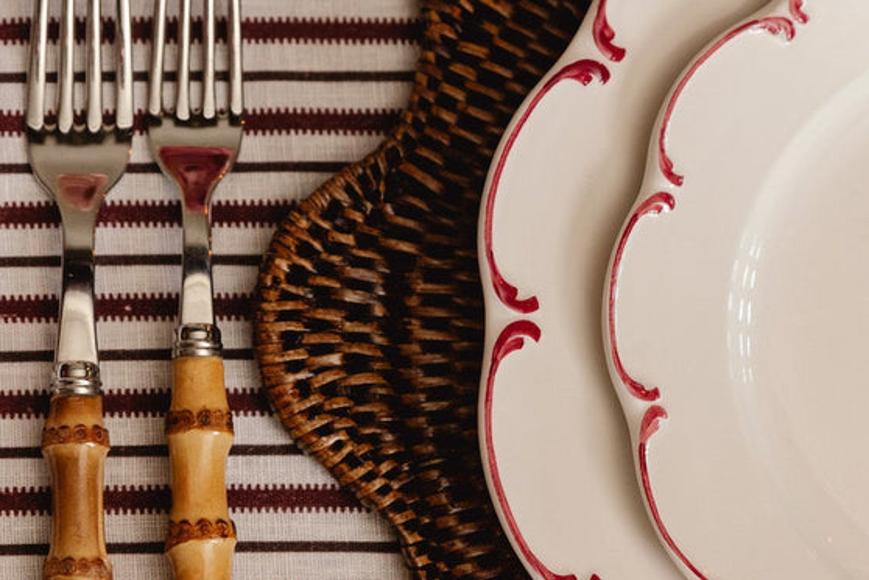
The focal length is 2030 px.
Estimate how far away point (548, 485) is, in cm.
47.8
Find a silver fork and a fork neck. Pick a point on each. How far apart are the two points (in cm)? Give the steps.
Silver fork: pixel (78, 381), depth ≈ 48.7 cm
Fork neck: pixel (77, 326), depth ≈ 49.2 cm
Gap in the image plane ≈ 1.3 cm
Depth gap = 49.2 − 48.7 = 0.5 cm
Distance = √(gap in the image plane² + depth gap²) = √(1.3² + 0.5²) = 1.4 cm
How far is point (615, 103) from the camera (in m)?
0.488
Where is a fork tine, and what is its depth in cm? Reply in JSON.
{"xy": [67, 25], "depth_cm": 50.3}
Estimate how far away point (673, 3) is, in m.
0.490
